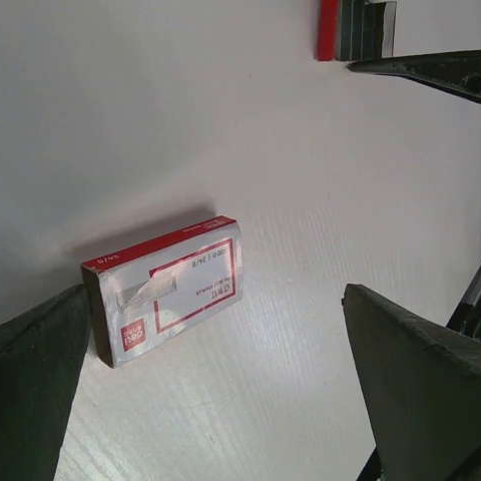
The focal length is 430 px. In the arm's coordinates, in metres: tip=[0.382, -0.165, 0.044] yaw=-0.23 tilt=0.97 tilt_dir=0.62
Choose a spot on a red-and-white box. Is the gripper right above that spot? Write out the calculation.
Red-and-white box: at (169, 286)
Where the gripper would land: (172, 279)
Error right in the picture ≈ -0.001 m
Error up in the picture ≈ -0.002 m
Picture right, in the arm's axes = (cos(yaw), sin(yaw)) = (cos(-0.23), sin(-0.23)) = (0.974, -0.228)
Picture up, in the arm's axes = (-sin(yaw), cos(yaw)) = (0.228, 0.974)
Move = error right × picture right + error up × picture up = -0.001 × (0.974, -0.228) + (-0.002) × (0.228, 0.974) = (-0.001, -0.002) m
New position = tip + move = (0.382, -0.165) + (-0.001, -0.002) = (0.381, -0.167) m
Distance to move = √((-0.001)² + (-0.002)²) = 0.002 m
Lined up (within 0.02 m)? 0.002 < 0.02, so yes
